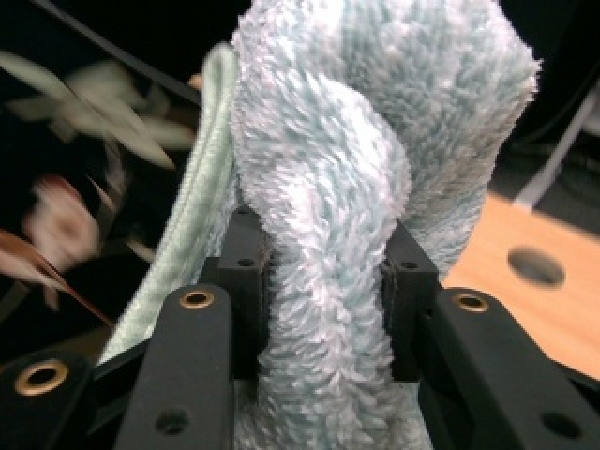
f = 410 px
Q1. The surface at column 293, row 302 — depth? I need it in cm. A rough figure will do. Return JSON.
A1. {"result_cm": 8}

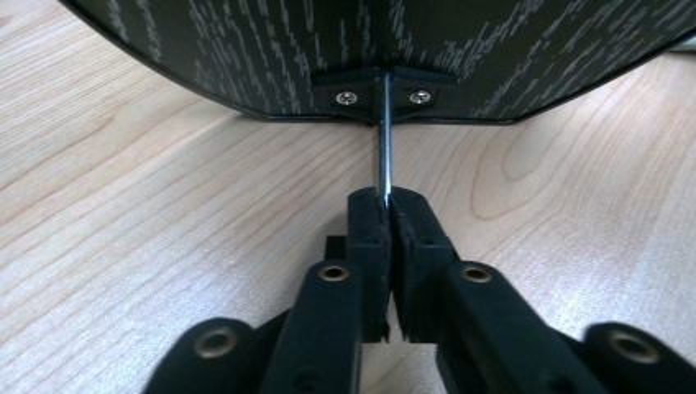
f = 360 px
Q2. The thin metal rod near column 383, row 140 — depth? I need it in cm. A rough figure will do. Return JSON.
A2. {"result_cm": 10}

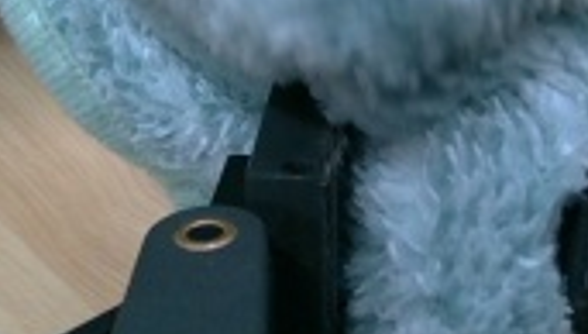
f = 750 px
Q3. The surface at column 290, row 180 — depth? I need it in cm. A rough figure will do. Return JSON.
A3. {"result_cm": 8}

